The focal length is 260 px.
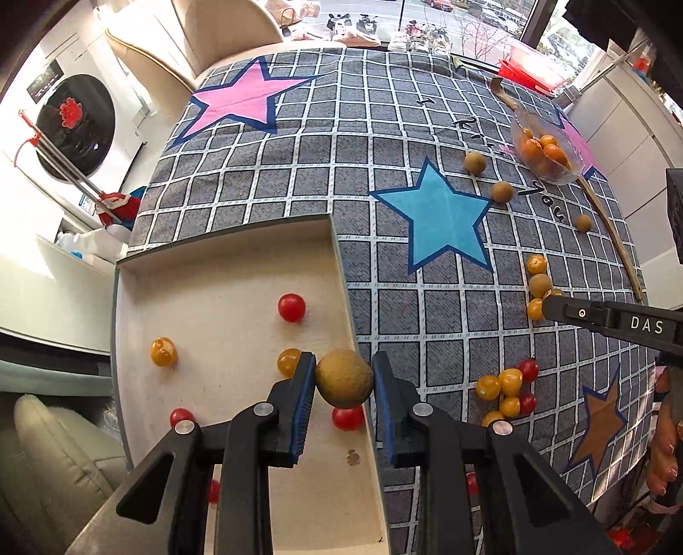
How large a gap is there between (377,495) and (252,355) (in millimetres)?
152

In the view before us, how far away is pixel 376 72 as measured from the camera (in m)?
0.312

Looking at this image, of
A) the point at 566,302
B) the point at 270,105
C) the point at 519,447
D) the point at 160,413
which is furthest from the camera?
the point at 270,105

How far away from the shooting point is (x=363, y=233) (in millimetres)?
230

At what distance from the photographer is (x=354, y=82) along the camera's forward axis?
11.89 inches

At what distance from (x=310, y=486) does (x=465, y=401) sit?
146mm

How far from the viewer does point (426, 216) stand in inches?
9.33

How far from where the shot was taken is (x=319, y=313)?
0.681ft

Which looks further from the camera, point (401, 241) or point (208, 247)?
point (401, 241)

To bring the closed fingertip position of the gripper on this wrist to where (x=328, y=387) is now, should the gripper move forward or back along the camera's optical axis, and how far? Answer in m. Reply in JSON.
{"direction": "back", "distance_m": 0.025}

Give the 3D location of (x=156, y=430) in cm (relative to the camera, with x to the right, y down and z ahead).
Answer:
(-17.2, 12.8, 17.1)

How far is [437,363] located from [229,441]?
17.7 centimetres

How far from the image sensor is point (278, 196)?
240 millimetres

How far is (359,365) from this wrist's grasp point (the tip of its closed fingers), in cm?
2.2

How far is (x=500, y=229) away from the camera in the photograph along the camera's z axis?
0.237 metres

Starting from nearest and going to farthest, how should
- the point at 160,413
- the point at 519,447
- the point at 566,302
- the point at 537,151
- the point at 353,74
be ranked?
the point at 519,447 < the point at 566,302 < the point at 160,413 < the point at 537,151 < the point at 353,74

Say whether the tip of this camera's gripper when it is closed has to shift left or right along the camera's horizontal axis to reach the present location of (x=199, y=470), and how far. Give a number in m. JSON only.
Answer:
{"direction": "left", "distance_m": 0.042}

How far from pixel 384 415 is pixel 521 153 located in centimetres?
35.8

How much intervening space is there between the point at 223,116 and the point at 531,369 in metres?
0.462

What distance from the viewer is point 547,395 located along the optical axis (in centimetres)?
19.0

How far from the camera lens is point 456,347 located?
8.03 inches

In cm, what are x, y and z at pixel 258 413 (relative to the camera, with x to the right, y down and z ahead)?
(-2.8, 4.0, 7.6)

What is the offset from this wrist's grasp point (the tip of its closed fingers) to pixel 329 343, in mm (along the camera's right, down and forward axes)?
(-11, 6, 71)

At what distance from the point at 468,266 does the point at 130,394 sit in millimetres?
336

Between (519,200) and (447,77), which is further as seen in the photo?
(447,77)

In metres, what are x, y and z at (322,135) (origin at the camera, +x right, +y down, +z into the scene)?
(-0.023, -0.171, 0.253)

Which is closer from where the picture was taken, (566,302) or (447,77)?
(566,302)
